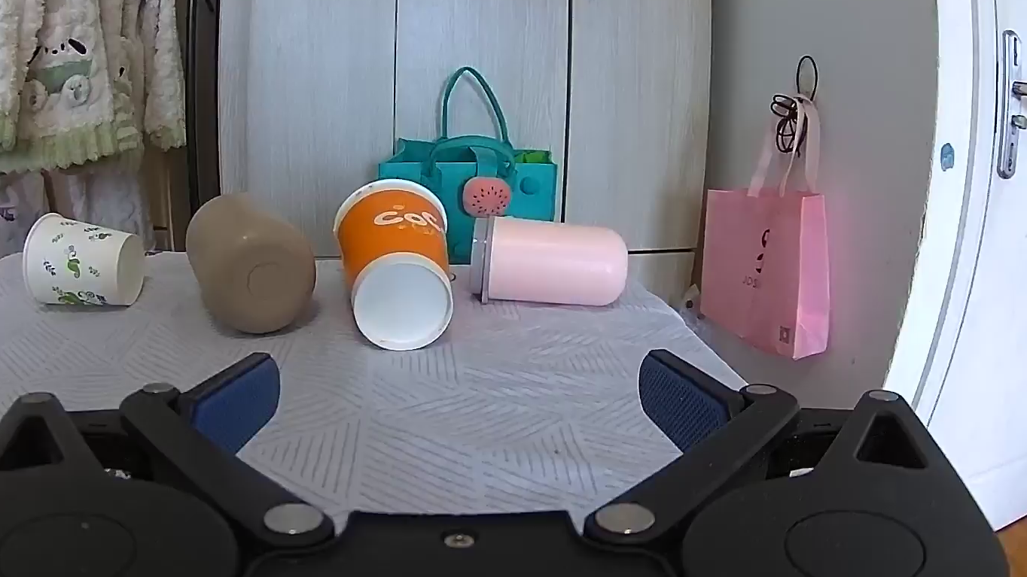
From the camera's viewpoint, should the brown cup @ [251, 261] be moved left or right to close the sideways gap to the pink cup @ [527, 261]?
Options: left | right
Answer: right
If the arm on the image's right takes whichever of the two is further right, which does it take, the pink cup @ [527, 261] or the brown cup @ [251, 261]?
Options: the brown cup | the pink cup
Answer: the pink cup
